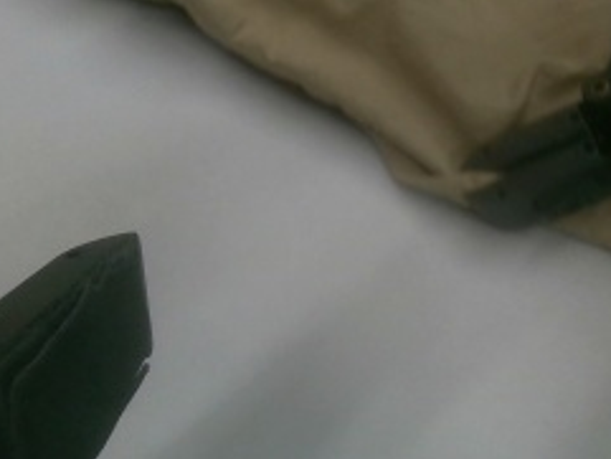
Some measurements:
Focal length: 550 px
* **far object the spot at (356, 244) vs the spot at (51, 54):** spot at (51, 54)
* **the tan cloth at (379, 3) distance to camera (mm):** 176
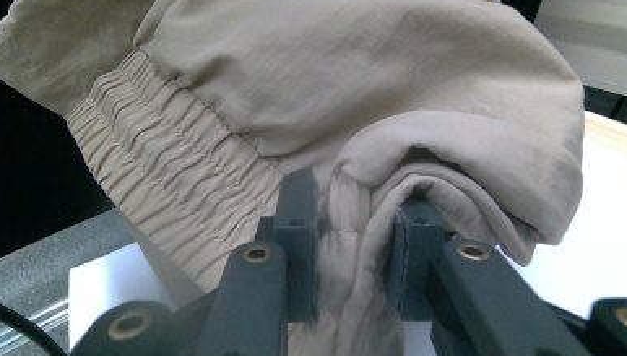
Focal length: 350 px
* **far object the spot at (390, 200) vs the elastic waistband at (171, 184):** elastic waistband at (171, 184)
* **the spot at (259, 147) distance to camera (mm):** 170
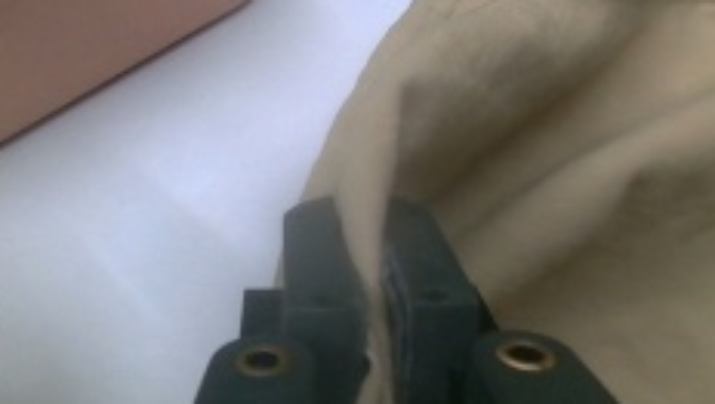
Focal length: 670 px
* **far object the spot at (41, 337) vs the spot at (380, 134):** spot at (41, 337)
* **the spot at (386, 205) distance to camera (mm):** 112
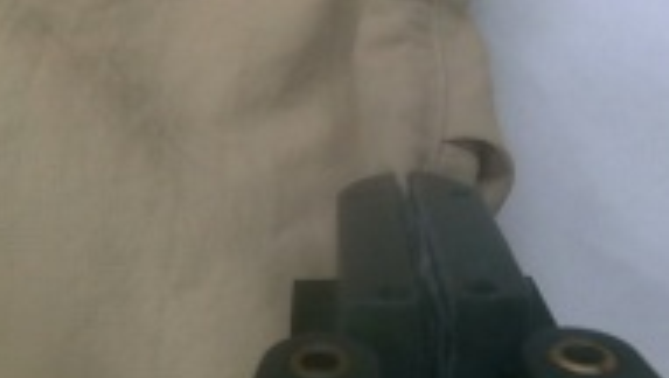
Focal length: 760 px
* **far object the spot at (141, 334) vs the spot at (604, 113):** spot at (604, 113)
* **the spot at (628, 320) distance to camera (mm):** 133
